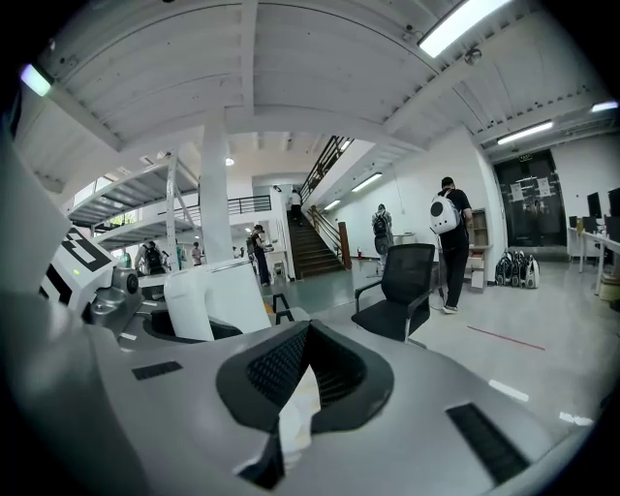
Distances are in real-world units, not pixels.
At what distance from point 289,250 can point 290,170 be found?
4769 mm

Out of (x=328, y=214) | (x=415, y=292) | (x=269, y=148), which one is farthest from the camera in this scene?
(x=269, y=148)

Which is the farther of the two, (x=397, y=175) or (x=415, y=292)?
(x=397, y=175)

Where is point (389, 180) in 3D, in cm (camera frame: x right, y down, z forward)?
(202.1, -176.5, 327.9)

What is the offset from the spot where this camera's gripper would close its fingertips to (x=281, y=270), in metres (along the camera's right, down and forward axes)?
(-0.790, 0.522, 3.819)

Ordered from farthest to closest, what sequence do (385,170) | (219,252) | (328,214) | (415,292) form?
(328,214) → (385,170) → (219,252) → (415,292)

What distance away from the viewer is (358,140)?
235.4cm

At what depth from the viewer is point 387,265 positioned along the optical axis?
126.8 cm

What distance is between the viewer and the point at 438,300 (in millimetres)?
1695

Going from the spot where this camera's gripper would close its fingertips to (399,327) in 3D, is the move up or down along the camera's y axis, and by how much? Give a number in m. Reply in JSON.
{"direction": "down", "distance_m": 0.491}

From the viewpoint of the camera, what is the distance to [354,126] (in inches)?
66.92

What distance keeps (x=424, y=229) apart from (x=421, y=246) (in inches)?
87.51

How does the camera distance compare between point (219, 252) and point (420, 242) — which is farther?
point (420, 242)

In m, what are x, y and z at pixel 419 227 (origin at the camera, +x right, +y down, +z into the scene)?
(2.367, -0.490, 2.735)

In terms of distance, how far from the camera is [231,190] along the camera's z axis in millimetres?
5665

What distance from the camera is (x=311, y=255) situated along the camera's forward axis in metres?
3.91

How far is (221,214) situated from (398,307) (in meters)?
1.84

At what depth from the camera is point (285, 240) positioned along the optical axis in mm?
3327

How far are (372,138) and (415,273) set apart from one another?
2.13m

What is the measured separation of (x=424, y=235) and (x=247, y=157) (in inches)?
278.84

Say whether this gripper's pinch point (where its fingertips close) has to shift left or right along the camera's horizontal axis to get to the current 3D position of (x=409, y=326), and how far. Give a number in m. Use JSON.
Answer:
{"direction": "right", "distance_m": 0.623}

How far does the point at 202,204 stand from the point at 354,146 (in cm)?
285.3

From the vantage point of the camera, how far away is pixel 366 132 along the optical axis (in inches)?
68.93

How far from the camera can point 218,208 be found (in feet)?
4.10

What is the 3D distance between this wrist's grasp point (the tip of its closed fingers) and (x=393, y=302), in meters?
1.43

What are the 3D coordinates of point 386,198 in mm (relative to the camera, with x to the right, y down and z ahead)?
(1996, -1370, 3522)
